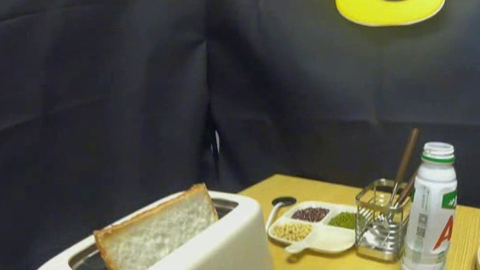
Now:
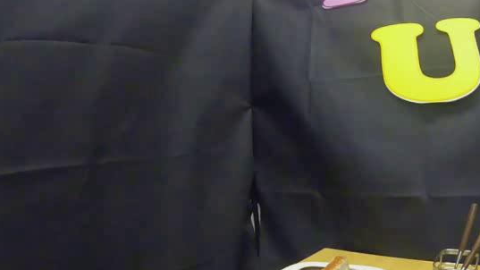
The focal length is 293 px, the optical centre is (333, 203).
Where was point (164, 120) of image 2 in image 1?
[113, 62]
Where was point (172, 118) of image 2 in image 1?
[121, 59]
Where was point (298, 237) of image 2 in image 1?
[249, 164]
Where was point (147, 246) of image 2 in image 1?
[101, 186]
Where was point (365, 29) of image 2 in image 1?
out of view
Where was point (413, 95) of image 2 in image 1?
[365, 17]
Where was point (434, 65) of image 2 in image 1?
out of view
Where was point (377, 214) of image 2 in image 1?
[326, 142]
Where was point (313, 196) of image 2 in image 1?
[263, 125]
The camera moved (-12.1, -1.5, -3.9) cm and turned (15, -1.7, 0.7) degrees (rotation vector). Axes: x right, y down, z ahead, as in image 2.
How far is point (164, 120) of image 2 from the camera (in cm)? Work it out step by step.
Same point in image 1: (113, 62)
Lens distortion: too large to triangulate
Depth by eye ≈ 70.4 cm
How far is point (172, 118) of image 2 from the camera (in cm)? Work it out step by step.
Same point in image 1: (121, 59)
Lens distortion: too large to triangulate
Depth by eye ≈ 72.6 cm
